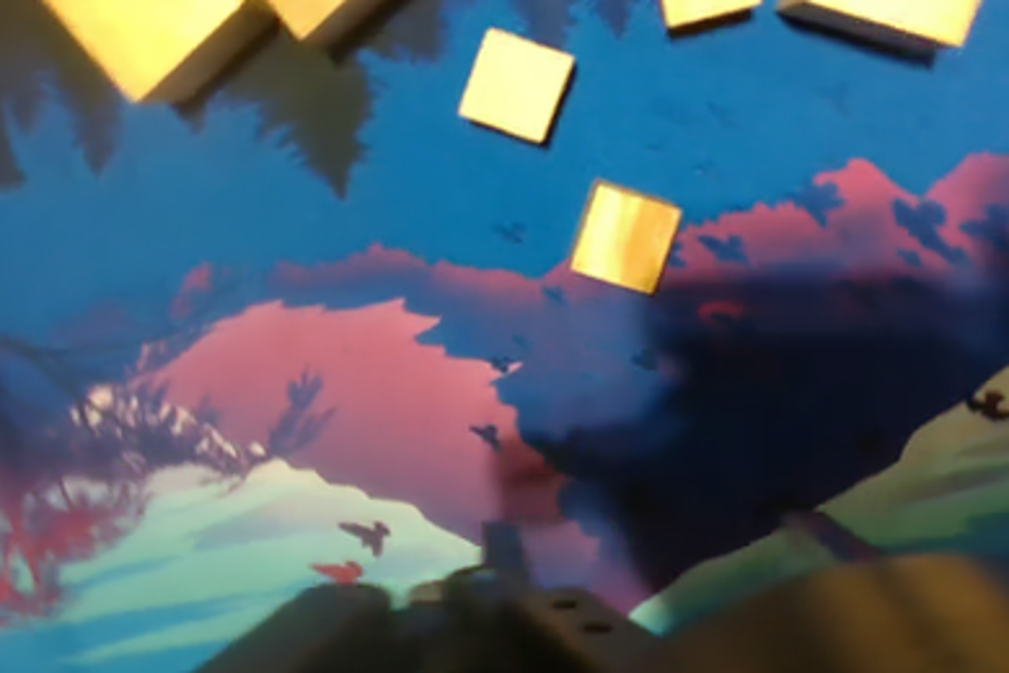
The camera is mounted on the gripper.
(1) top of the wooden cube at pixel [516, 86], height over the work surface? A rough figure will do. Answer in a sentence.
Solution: The top of the wooden cube at pixel [516, 86] is 1 inch above the work surface.
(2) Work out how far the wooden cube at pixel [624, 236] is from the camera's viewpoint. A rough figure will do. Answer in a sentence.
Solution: The image puts the wooden cube at pixel [624, 236] at a depth of 15 inches.
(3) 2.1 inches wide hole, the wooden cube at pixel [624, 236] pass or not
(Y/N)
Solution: Y
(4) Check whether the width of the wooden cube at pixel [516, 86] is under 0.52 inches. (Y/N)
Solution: N
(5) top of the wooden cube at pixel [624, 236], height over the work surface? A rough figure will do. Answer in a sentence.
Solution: The top of the wooden cube at pixel [624, 236] is 1 inch above the work surface.
